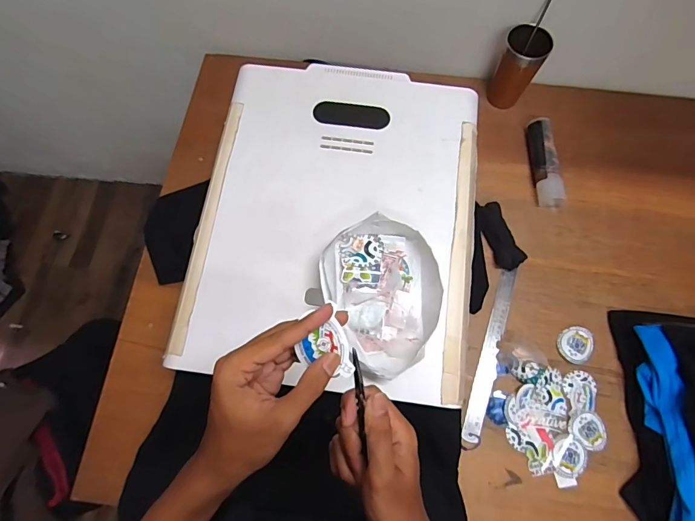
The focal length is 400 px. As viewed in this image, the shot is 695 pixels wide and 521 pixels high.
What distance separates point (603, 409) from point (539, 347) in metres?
0.145

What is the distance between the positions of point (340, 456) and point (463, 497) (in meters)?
0.388

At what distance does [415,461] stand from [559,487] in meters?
0.448

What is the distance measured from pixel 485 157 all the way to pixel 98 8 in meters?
1.559

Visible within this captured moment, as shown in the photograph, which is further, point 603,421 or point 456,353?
point 603,421

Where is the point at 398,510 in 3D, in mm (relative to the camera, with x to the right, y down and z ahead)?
(41, 200, 323)

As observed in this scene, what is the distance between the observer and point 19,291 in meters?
1.552

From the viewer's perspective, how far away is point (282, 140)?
639 mm

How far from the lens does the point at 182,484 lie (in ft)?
1.001

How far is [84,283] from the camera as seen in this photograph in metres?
1.602

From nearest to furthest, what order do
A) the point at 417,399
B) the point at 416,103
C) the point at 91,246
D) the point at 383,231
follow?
the point at 417,399 → the point at 383,231 → the point at 416,103 → the point at 91,246

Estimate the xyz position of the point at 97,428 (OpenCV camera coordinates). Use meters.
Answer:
(-0.399, 0.268, 0.645)

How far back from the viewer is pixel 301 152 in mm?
631

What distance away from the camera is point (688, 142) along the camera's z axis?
2.777 ft

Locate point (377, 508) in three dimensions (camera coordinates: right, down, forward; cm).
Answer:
(2.4, 19.6, 31.9)

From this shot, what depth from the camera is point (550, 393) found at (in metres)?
0.662

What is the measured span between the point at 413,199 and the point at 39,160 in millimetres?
1830

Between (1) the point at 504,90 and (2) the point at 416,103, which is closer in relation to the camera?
(2) the point at 416,103

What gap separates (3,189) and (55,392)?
4.862 ft

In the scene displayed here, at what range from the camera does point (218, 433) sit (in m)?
0.304

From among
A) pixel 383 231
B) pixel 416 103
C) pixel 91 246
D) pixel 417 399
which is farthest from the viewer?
pixel 91 246

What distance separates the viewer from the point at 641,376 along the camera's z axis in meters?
0.649

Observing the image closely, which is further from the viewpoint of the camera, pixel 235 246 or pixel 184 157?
pixel 184 157
